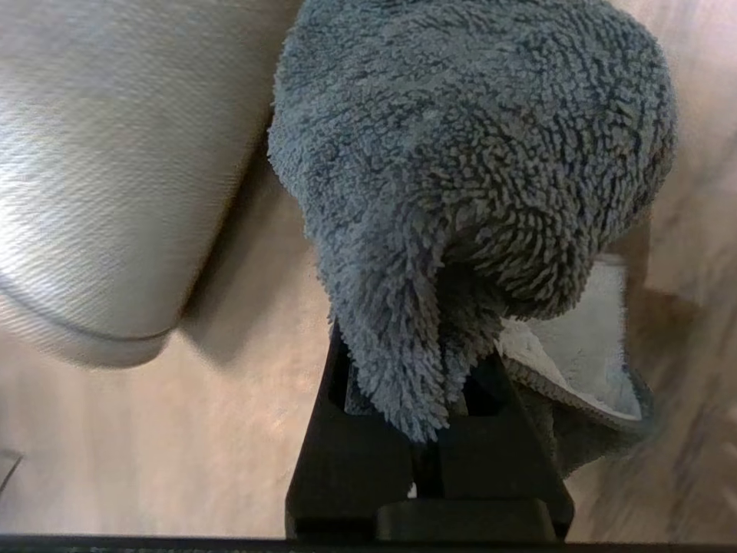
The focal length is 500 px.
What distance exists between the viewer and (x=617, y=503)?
21.6cm

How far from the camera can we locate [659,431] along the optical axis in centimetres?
19.7

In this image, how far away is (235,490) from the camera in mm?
375

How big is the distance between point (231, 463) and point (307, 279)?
0.580 ft

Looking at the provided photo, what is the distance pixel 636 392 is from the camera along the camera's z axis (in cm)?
18.7

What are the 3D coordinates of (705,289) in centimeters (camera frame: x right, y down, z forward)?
(12.0, 0.5, 17.7)

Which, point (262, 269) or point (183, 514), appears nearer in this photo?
point (262, 269)

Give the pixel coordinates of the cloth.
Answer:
(474,153)

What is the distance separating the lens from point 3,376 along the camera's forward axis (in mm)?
811

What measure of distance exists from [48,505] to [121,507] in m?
0.331

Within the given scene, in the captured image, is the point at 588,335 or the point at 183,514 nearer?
the point at 588,335

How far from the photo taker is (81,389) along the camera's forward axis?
0.562 meters

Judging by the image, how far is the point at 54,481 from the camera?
0.732 m

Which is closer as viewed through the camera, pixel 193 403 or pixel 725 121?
pixel 725 121

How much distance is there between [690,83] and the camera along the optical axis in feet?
0.547

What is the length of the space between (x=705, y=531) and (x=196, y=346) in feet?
1.024

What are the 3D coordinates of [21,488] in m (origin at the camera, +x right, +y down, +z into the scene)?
(-0.634, 0.388, 0.888)
